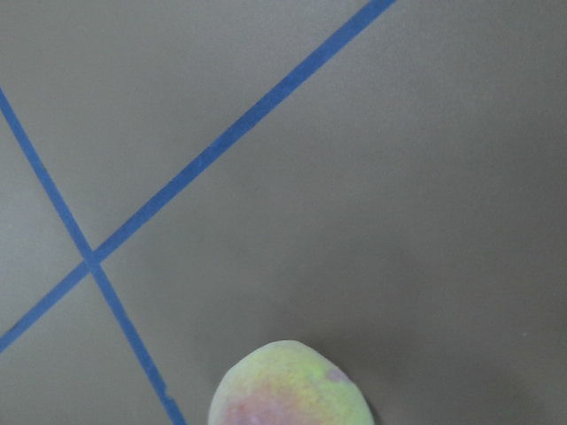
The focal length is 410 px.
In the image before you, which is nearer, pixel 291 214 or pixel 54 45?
pixel 291 214

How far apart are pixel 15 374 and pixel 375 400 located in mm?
269

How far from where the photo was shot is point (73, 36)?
0.29 metres

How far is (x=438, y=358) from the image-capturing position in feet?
0.68

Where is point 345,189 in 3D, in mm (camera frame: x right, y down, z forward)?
(34, -12, 223)

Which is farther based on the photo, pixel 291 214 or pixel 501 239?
pixel 291 214

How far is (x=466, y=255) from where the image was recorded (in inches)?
7.96

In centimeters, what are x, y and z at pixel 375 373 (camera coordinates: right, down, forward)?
(4.9, 8.6, 21.7)

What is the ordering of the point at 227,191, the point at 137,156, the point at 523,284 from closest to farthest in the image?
the point at 523,284, the point at 227,191, the point at 137,156

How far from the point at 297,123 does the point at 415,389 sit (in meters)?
0.15

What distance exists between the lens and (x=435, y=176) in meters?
0.21

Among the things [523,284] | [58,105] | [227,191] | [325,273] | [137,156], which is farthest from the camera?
[58,105]

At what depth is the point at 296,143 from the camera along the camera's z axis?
9.16 inches

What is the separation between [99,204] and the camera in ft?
0.92

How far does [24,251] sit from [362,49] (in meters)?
0.28

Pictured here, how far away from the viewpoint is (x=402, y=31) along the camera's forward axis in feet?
0.70

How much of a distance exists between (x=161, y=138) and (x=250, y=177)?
6.8cm

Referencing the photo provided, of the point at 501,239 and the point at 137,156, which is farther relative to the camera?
the point at 137,156

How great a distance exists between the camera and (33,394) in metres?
0.30

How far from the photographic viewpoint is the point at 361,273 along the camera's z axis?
220 millimetres

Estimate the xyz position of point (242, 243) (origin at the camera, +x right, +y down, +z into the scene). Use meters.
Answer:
(-0.025, 0.020, 0.244)

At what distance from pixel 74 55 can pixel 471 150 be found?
0.27 meters

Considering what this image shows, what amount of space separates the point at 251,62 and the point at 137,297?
167mm
